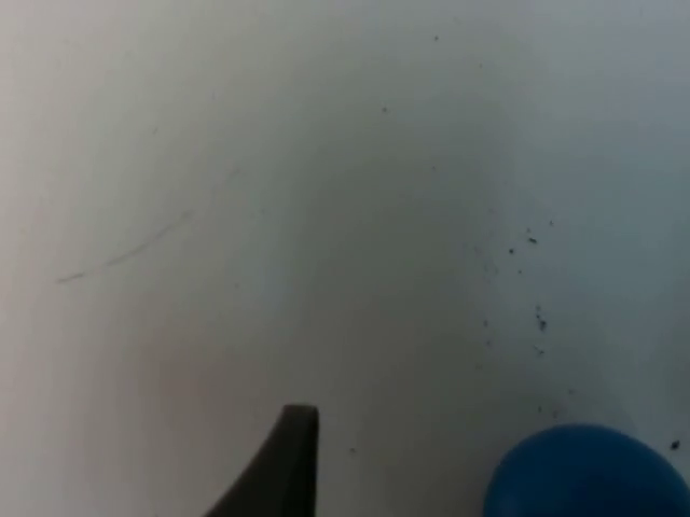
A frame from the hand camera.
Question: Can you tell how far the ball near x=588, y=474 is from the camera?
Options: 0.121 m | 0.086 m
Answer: 0.121 m

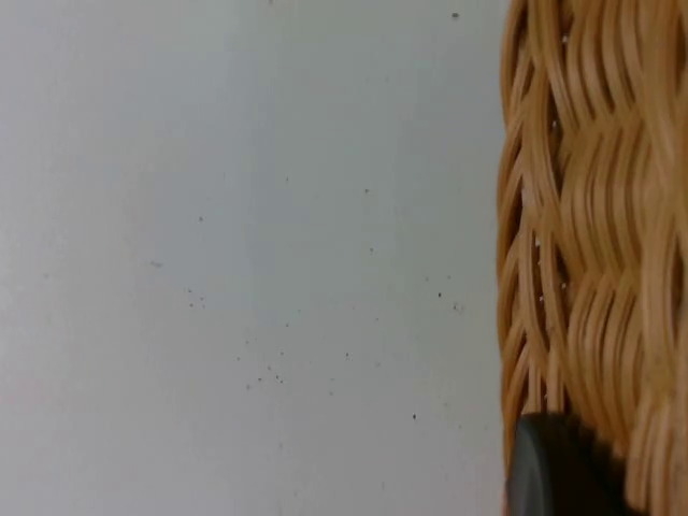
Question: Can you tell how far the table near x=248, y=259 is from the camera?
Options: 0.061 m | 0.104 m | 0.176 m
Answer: 0.176 m

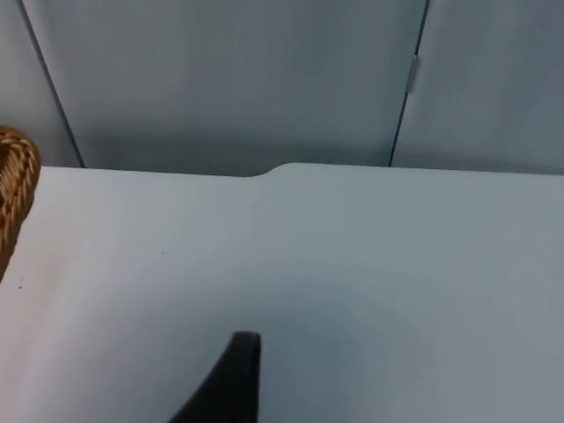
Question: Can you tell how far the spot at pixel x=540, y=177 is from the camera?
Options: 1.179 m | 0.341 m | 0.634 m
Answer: 0.634 m

